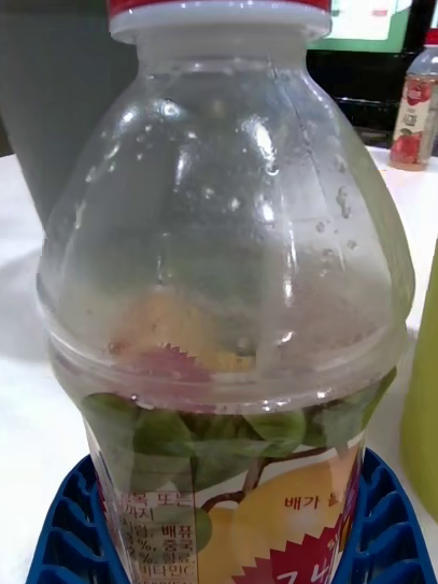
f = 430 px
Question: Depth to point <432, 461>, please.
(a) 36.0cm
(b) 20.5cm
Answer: (b) 20.5cm

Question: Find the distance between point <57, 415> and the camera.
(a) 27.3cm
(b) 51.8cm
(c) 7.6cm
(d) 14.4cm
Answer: (a) 27.3cm

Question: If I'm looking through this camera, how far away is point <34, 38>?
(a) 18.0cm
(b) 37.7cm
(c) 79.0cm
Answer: (a) 18.0cm

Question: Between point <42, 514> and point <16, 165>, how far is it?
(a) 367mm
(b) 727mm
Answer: (b) 727mm

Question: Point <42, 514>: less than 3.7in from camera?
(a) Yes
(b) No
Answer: (b) No

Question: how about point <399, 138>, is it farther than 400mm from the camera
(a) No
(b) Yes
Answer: (b) Yes

